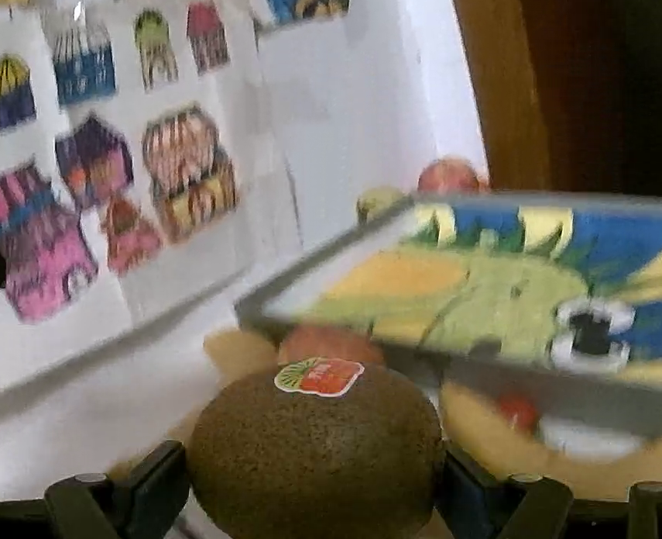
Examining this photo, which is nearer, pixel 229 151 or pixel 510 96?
pixel 229 151

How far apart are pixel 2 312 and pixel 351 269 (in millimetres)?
303

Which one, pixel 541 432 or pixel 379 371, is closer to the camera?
pixel 379 371

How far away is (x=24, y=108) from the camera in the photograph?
371mm

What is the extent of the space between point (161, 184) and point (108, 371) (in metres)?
0.16

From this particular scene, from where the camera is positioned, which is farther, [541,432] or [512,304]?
[512,304]

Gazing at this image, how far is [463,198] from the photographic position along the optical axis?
56.3cm

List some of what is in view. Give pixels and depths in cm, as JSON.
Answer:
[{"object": "kiwi", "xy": [315, 469], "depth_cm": 10.6}, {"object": "small red fruit", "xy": [520, 407], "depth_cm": 27.5}]

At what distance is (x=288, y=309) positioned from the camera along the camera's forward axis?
477mm

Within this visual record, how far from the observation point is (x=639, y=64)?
2.124ft

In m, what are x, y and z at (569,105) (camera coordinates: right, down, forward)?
(0.271, -0.189, 0.603)

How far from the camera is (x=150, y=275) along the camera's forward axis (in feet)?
1.47

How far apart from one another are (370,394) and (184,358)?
358 mm

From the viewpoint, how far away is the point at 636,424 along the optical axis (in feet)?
0.79

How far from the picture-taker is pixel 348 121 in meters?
0.58

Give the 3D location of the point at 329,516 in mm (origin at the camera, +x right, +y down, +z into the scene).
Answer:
(0, 47, 105)

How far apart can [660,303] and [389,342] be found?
7.65 inches

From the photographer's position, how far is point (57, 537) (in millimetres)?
70
